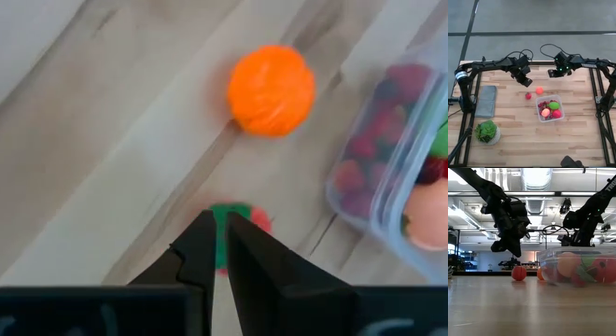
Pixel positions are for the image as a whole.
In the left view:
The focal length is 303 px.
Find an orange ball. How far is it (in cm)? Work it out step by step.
Pixel: (271, 90)
Endpoints: (233, 117), (308, 66)
Span in the image = √((308 - 233)² + (117 - 66)²) = 91 px
Physical span ≈ 5.0 cm
Distance from the camera = focal length × physical span / span in the image = 303 × 5.0 / 91 = 16.6 cm
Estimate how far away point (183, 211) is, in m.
0.19
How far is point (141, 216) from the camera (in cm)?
17.5
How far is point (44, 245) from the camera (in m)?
0.15
